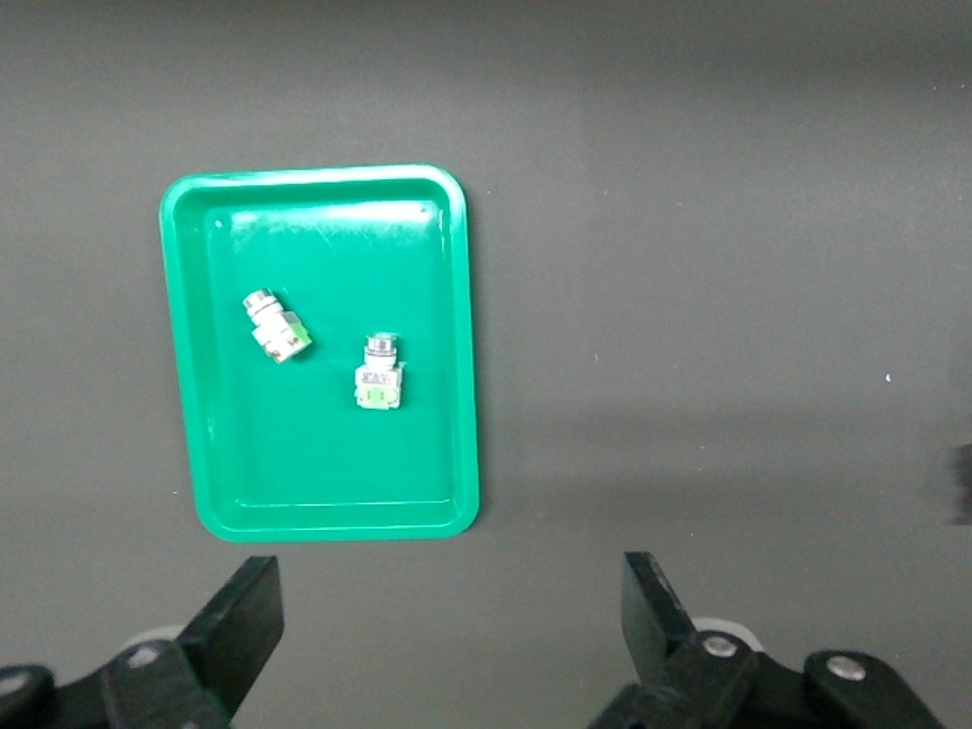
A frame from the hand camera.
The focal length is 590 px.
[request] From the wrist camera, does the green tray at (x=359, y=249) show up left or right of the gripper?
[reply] Left
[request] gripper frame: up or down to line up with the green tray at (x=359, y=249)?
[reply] Up
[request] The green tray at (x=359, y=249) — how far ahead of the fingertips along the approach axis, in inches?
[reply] 14.9 in
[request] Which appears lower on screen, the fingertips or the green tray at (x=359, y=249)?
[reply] The fingertips
